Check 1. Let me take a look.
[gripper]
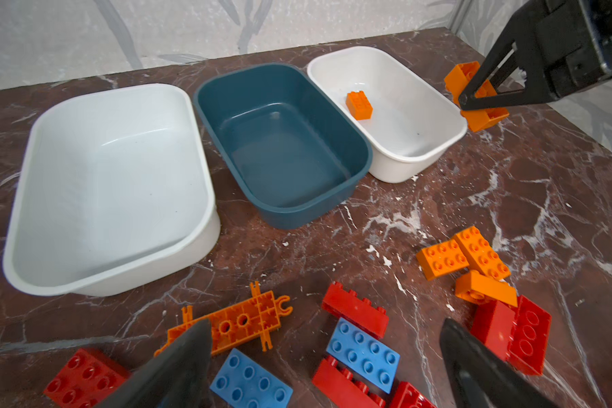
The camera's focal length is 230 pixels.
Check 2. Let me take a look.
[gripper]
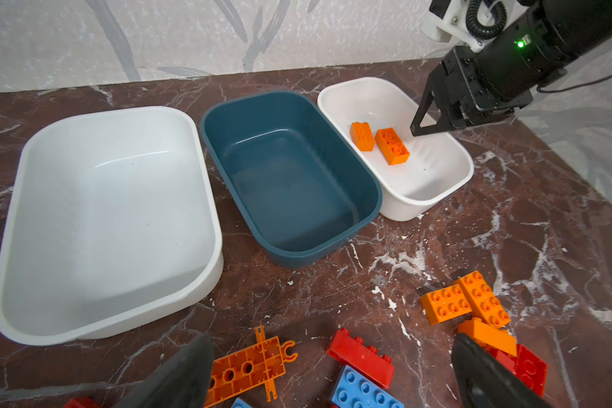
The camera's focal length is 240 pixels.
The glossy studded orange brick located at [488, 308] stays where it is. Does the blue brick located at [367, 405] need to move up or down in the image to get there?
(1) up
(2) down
(1)
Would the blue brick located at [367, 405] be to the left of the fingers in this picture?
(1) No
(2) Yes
(1)
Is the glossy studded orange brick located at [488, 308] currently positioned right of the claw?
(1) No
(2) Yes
(2)
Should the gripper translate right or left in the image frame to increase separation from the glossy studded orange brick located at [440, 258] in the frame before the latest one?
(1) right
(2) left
(2)
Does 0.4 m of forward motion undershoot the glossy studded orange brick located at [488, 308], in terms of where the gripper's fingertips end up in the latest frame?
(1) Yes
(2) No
(2)
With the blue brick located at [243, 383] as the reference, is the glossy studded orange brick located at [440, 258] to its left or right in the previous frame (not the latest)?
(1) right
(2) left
(1)
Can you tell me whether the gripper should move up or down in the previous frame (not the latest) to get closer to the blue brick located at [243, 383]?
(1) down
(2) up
(1)
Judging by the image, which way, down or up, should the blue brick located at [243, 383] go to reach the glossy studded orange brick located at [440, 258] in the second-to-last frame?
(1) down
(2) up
(2)
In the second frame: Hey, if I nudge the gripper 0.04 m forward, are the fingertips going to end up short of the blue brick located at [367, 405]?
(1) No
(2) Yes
(2)
